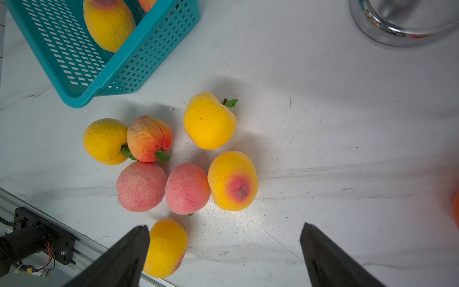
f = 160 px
(1) Turning the photo 90 degrees so its left edge becomes the bottom, would the wrinkled pink-orange peach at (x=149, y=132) be above or below the gripper?
Solution: below
(2) Swiping the wrinkled pink-orange peach toward the gripper: right or left, from the camera's view?
Solution: right
(3) Which half of the photo, left or right, would you crop off to keep the part of the teal basket at (x=86, y=72)?
Solution: right
